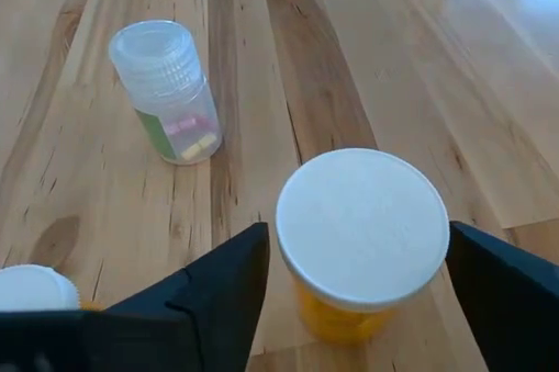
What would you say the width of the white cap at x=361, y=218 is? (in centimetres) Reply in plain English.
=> Roughly 4.4 cm.
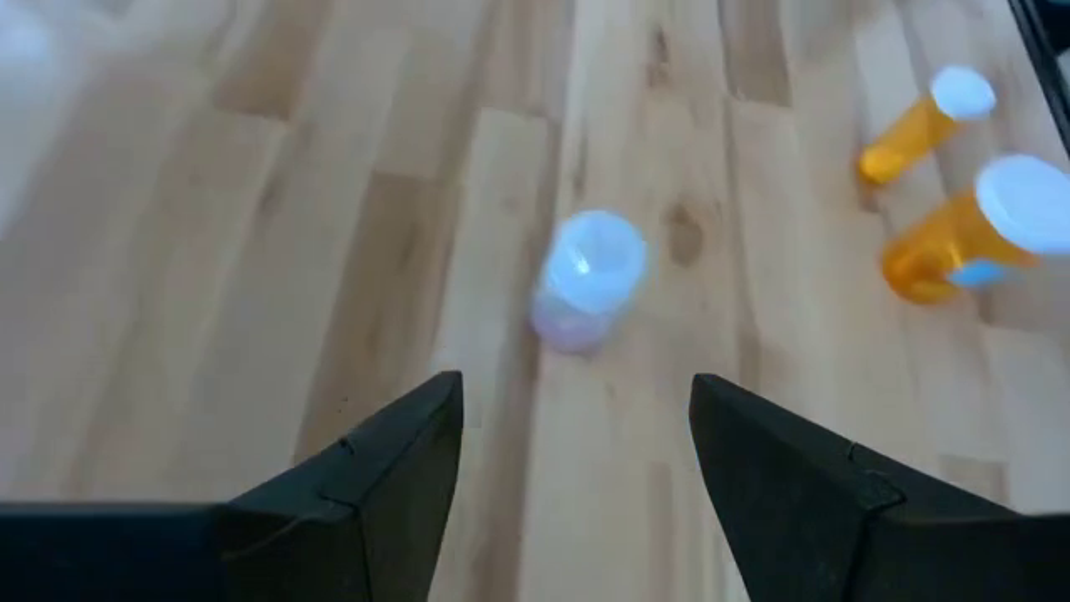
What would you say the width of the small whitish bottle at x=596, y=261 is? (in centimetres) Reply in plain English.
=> Roughly 3.2 cm.
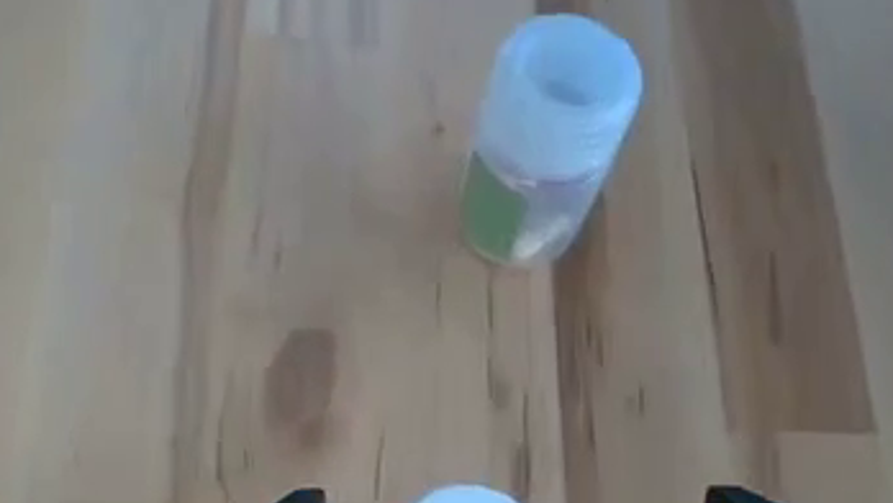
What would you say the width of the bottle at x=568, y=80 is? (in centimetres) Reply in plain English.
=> Roughly 3.1 cm.
